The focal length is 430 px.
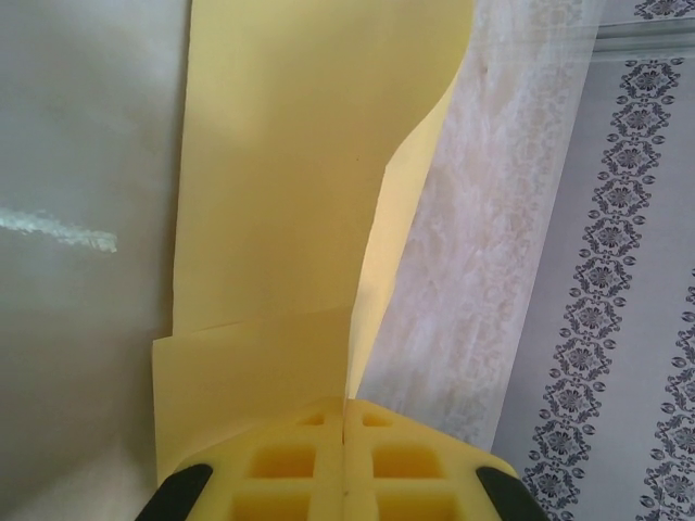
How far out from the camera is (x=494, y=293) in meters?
0.357

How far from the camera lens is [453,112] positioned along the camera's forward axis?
200 mm

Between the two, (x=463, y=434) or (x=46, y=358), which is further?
(x=463, y=434)

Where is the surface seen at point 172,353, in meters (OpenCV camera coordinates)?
(-0.036, 0.019, 0.092)

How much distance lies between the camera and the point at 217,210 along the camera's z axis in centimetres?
9.3

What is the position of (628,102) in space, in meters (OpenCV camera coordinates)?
(0.421, -0.237, 0.618)

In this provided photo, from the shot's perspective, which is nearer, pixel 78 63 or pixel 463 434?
pixel 78 63

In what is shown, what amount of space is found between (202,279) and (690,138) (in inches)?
28.49

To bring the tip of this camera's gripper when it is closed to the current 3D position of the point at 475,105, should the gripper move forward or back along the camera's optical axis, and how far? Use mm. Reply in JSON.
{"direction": "forward", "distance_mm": 130}

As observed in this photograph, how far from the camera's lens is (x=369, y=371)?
181mm

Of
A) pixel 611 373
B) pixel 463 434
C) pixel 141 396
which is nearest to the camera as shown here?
pixel 141 396

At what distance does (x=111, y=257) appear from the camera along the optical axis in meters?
0.078

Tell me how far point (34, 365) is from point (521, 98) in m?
0.323

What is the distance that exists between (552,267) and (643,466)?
277 millimetres

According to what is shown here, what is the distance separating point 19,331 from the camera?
0.068m

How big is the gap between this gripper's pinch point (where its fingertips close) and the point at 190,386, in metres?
0.035

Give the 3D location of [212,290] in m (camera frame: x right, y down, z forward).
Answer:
(-0.029, 0.006, 0.096)

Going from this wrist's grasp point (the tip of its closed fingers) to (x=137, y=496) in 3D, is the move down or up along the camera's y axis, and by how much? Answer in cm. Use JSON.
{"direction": "down", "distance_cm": 1.7}

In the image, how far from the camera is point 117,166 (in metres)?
0.075

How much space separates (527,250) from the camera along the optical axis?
0.451 meters

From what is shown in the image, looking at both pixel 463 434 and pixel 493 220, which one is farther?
pixel 463 434

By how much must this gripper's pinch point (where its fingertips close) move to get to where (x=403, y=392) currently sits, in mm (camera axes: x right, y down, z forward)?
(32, 32, 128)

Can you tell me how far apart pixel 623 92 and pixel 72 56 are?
755 millimetres

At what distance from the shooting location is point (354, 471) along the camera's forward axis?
6.2cm

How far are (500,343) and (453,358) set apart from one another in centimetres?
16.5

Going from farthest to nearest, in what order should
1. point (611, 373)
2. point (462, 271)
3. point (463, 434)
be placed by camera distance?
point (611, 373) > point (463, 434) > point (462, 271)

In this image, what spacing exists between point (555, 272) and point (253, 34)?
0.631m
